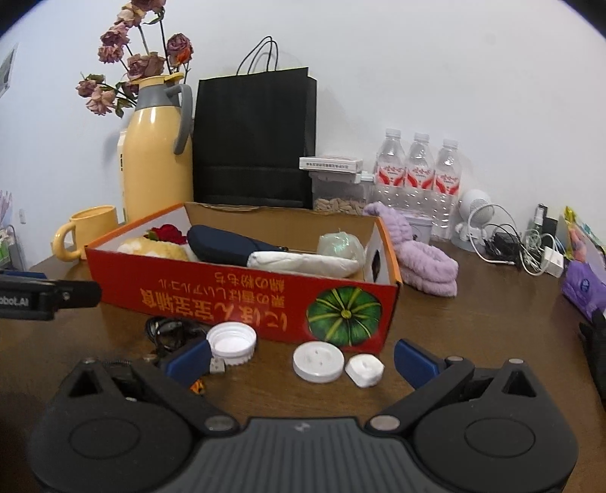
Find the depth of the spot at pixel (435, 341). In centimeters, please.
It's about 25.3 cm away.
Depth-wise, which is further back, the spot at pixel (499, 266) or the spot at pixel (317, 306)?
The spot at pixel (499, 266) is further.
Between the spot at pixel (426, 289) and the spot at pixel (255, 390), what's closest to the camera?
the spot at pixel (255, 390)
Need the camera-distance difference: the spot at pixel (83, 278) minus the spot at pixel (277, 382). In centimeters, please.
The spot at pixel (83, 278) is 12.3 cm farther back.
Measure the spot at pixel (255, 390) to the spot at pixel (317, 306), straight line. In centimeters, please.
Best guess: 8.0 cm.
